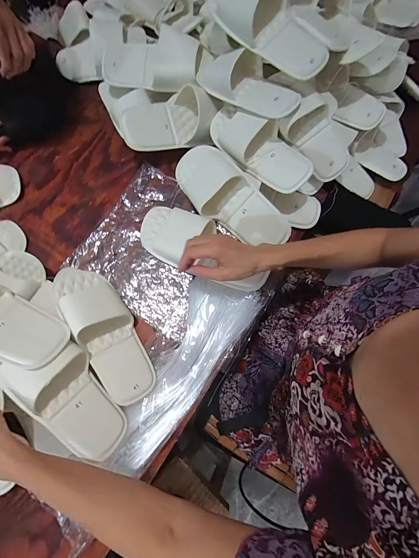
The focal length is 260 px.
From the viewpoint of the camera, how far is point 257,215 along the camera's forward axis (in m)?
0.51

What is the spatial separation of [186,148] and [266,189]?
0.669 feet

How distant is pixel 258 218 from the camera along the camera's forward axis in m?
0.51

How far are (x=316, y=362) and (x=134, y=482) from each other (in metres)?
0.28

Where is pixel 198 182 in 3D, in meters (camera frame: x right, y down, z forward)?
(-0.026, -0.205, 0.548)

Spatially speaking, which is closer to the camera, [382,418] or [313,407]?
[382,418]

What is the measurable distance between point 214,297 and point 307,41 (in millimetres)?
493

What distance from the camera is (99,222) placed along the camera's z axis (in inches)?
21.31

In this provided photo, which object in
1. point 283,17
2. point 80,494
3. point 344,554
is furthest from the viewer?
point 283,17

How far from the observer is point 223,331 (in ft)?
1.55

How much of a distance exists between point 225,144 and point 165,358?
44.9cm

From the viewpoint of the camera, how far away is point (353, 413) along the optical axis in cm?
21.5

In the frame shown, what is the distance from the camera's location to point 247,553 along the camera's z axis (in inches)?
8.61

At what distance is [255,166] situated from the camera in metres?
0.52

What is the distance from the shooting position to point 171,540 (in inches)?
10.55

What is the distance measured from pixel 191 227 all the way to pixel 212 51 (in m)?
0.41

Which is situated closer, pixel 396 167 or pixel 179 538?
pixel 179 538

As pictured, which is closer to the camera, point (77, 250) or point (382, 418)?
point (382, 418)

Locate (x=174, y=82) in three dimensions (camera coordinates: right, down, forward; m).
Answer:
(-0.081, -0.432, 0.566)

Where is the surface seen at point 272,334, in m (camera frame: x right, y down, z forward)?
(0.131, 0.118, 0.550)

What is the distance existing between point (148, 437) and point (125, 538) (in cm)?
14.1

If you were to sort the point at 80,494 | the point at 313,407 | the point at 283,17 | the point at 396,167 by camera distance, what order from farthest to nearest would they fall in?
the point at 396,167
the point at 283,17
the point at 80,494
the point at 313,407

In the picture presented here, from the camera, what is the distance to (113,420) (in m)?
0.41
